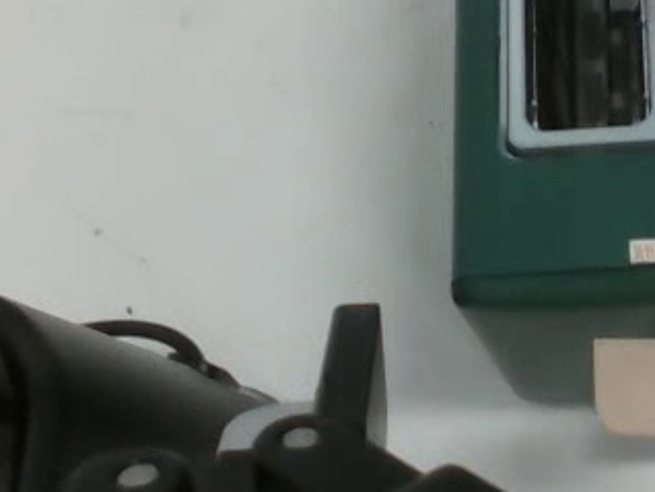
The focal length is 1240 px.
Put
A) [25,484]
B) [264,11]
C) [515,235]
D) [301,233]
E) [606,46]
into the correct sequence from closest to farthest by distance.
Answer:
1. [25,484]
2. [515,235]
3. [606,46]
4. [301,233]
5. [264,11]

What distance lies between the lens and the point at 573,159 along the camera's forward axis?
332 mm

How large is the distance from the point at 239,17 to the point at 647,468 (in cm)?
26.8

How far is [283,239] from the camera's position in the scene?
1.726ft

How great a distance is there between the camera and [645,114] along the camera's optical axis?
338 millimetres

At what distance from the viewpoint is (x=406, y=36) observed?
541mm

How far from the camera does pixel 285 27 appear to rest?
0.559m

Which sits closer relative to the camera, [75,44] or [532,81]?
[532,81]

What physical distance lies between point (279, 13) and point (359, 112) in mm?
65

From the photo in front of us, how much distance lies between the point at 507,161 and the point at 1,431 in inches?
5.73

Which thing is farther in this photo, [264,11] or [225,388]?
[264,11]

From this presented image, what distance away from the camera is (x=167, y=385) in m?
0.387

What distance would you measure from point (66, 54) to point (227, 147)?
3.82 inches

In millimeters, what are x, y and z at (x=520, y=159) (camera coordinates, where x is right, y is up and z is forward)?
(53, 24, 337)

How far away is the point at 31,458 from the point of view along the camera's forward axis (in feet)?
1.021

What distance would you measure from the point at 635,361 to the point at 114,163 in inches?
11.82

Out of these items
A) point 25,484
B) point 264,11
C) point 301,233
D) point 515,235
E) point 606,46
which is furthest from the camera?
point 264,11

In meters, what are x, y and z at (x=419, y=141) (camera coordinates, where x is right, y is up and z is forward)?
(0.038, 0.044, 0.523)

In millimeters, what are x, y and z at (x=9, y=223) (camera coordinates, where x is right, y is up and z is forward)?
(-139, 10, 565)

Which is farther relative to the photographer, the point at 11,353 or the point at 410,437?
the point at 410,437

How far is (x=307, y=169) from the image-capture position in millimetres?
533

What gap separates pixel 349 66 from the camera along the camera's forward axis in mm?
544

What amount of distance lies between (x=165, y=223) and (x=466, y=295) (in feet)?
0.773
